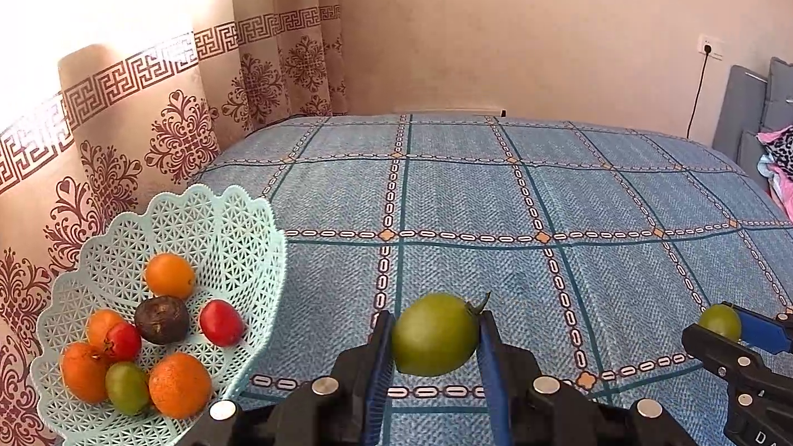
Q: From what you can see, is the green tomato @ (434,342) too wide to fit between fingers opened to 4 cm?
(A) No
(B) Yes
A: A
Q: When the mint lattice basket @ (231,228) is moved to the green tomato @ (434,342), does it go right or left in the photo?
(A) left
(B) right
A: B
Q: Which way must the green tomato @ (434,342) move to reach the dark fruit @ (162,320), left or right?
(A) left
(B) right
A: A
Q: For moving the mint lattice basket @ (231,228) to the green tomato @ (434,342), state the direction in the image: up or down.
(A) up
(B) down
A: B
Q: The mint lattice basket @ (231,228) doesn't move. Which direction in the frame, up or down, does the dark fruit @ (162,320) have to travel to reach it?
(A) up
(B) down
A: A
